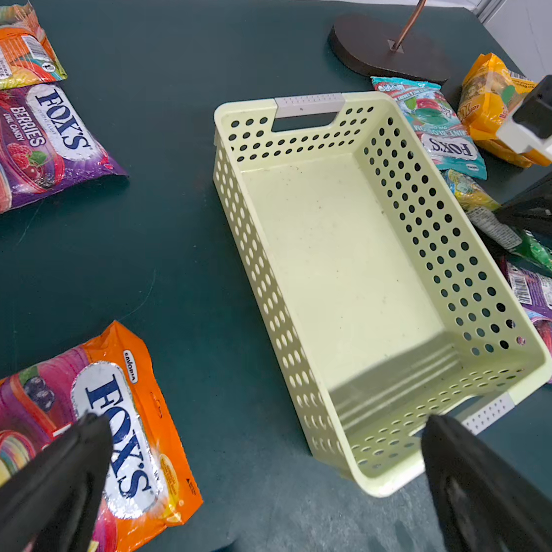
What's the spacing between the jaw tips and the basket at (439, 226)?

roughly 12.7 in

